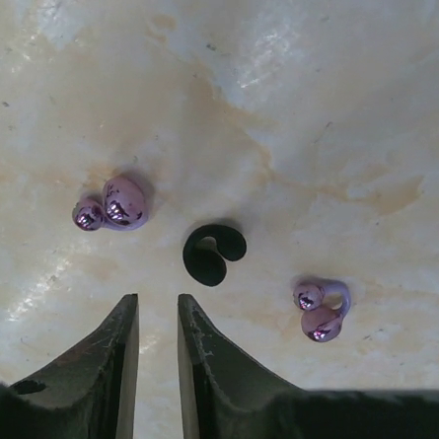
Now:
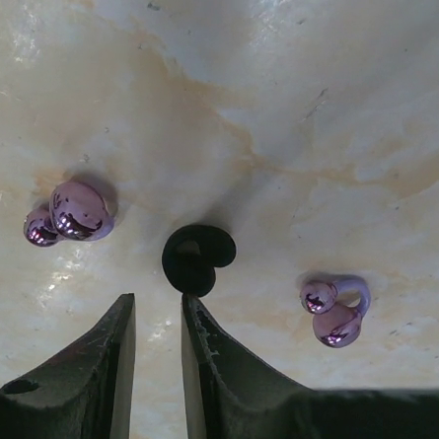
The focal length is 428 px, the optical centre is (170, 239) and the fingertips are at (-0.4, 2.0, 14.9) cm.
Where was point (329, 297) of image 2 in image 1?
[318, 297]
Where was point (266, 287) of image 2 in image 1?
[265, 286]
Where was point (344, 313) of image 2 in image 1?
[328, 314]
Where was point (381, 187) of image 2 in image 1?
[365, 205]
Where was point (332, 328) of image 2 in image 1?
[318, 324]
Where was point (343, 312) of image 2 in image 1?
[327, 313]
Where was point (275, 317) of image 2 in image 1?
[269, 315]
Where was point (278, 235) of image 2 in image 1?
[281, 239]
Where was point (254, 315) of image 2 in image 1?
[250, 312]
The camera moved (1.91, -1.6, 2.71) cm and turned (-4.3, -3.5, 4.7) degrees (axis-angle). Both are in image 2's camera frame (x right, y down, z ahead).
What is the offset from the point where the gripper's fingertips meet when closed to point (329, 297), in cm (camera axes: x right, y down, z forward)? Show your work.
Match in image 1: (318, 297)
Lens distortion: small
Corrected for the turn = (318, 297) rotated by (4.3, 3.5, -4.7) degrees = (350, 252)
Parallax in y = 252 - 297 = -45 px
Pixels from centre = 252 - 239 = 13 px
Depth = (focal length · move down - pixels from centre · move ahead) / parallax = (428 · (-1.6) - 13 · 2.71) / (-45) = (-684.8 - 35.23) / (-45) = -720.03 / (-45) = 16.0 cm
Right of the camera = (x - centre x) · depth / focal length = (329 - 170) · 16.0 / 428 = 5.9 cm
Down from the camera = (y - centre y) · depth / focal length = (297 - 239) · 16.0 / 428 = 2.2 cm
From the fingertips = (right, down, depth) - fingertips = (5.9, 2.2, 16.0) - (-0.4, 2.0, 14.9) = (6.3, 0.2, 1.1) cm
Is that point where the fingertips would close? no
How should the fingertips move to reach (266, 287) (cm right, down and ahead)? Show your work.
Match in image 1: (265, 286)
Lens distortion: small
Corrected for the turn = (265, 286) rotated by (4.3, 3.5, -4.7) degrees = (295, 245)
Parallax in y = 245 - 287 = -42 px
Pixels from centre = 245 - 239 = 6 px
Depth = (focal length · move down - pixels from centre · move ahead) / parallax = (428 · (-1.6) - 6 · 2.71) / (-42) = (-684.8 - 16.26) / (-42) = -701.06 / (-42) = 16.7 cm
Right of the camera = (x - centre x) · depth / focal length = (266 - 170) · 16.7 / 428 = 3.7 cm
Down from the camera = (y - centre y) · depth / focal length = (287 - 239) · 16.7 / 428 = 1.9 cm
From the fingertips = (right, down, depth) - fingertips = (3.7, 1.9, 16.7) - (-0.4, 2.0, 14.9) = (4.1, -0.1, 1.8) cm
Is that point where the fingertips would close? maybe
